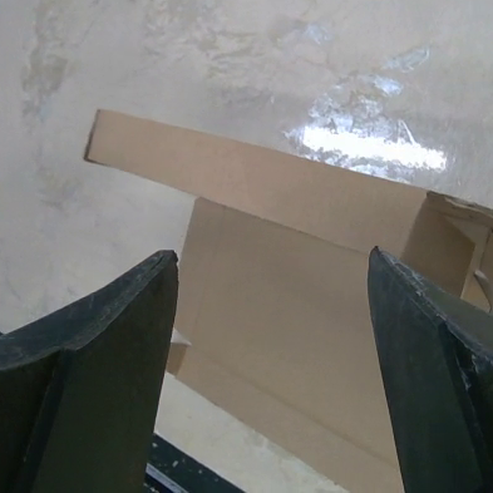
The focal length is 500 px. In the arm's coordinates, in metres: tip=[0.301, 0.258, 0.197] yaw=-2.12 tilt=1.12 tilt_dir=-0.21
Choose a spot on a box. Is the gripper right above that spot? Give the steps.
Box: pixel (316, 360)
Where the gripper would land: (440, 263)
Gap right in the image ≈ -0.086 m
Gap up in the image ≈ -0.066 m
Image right, in the arm's axes = (cos(yaw), sin(yaw)) = (cos(-2.12), sin(-2.12)) = (-0.522, -0.853)
Image up, in the arm's axes = (-sin(yaw), cos(yaw)) = (0.853, -0.522)
Move = gap right × image right + gap up × image up = -0.086 × (-0.522, -0.853) + (-0.066) × (0.853, -0.522) = (-0.011, 0.108) m
Goal = tip + move = (0.301, 0.258) + (-0.011, 0.108) = (0.290, 0.366) m
Length of the move = √((-0.011)² + 0.108²) = 0.109 m
Lined up (within 0.02 m)? 0.109 ≥ 0.02, so no
